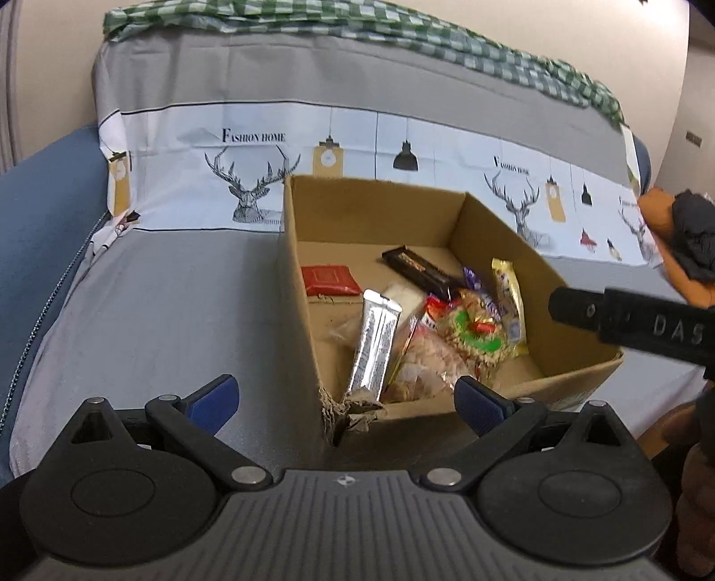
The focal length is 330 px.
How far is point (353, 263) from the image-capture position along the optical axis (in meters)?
0.449

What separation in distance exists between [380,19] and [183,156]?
1.656 ft

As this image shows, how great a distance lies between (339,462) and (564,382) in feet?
0.530

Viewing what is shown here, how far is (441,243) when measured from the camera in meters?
0.522

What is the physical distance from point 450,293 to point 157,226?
476 mm

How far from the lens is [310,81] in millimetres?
554

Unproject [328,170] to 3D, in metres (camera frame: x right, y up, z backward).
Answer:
(-0.040, 0.253, -0.627)

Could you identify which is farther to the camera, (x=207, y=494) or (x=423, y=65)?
(x=423, y=65)

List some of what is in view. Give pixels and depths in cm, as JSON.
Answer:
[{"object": "silver stick pack", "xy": [373, 349], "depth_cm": 29.0}]

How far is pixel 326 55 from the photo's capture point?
537mm

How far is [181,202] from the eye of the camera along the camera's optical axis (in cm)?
55.3

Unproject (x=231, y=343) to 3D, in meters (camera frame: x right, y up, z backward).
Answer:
(-0.127, -0.049, -0.343)

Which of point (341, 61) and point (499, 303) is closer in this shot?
point (499, 303)

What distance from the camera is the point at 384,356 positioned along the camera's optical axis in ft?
0.947

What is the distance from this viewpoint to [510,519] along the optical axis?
4.3 centimetres

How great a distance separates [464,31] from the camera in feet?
2.166

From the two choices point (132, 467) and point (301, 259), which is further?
point (301, 259)

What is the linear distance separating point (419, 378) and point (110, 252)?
18.68 inches
